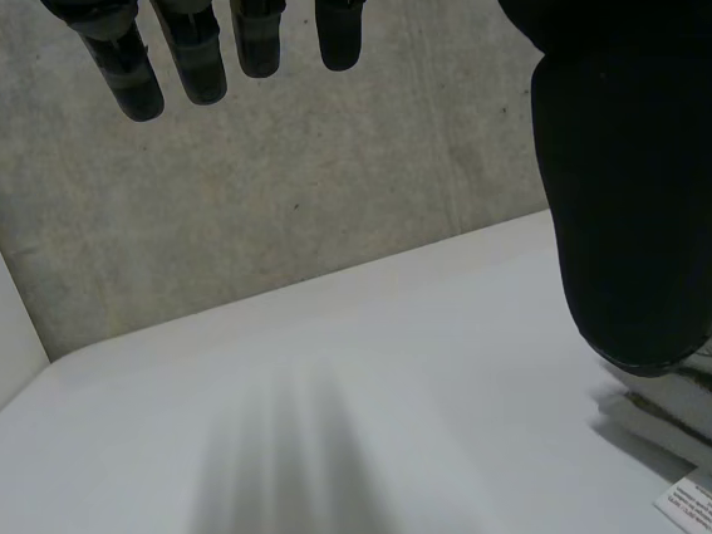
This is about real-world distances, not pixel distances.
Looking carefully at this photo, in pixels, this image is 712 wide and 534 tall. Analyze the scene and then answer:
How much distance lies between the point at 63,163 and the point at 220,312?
10.21 inches

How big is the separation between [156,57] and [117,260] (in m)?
0.26

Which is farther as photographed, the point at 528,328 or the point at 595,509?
the point at 528,328

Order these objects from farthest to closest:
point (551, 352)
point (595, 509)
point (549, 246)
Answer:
point (549, 246) > point (551, 352) > point (595, 509)

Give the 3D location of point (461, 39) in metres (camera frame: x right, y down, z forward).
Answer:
(0.138, -0.298, 0.637)

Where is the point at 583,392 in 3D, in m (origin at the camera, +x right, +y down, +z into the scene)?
(0.133, 0.074, 0.288)

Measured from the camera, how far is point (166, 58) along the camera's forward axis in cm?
58.3

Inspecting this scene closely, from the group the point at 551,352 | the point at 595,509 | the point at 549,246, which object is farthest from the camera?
the point at 549,246

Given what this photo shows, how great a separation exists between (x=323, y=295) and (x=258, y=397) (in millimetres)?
219

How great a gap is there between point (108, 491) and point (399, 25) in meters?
0.59

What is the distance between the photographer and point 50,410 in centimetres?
46.5

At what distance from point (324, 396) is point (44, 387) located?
1.170 feet

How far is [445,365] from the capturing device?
35.9 centimetres

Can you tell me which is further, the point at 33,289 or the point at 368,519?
the point at 33,289

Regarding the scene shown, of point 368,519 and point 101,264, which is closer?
point 368,519

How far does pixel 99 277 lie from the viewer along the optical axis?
627 millimetres

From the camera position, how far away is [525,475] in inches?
9.30

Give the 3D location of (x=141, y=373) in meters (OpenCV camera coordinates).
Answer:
(-0.214, 0.106, 0.492)

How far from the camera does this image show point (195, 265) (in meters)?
0.64

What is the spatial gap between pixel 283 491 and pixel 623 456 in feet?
0.57

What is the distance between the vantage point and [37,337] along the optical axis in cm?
61.2

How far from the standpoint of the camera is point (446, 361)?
363 mm

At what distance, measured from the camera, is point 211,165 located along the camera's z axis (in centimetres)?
62.0
